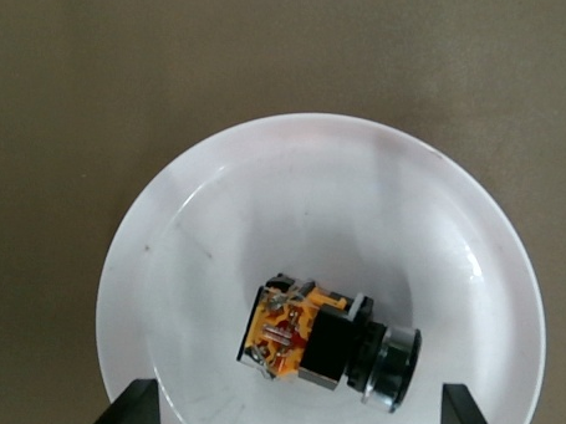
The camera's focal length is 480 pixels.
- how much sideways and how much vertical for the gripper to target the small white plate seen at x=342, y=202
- 1.4cm to the right, then 6.2cm up
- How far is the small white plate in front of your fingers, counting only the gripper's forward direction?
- 4.7cm
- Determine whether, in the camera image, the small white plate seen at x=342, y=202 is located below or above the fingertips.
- above
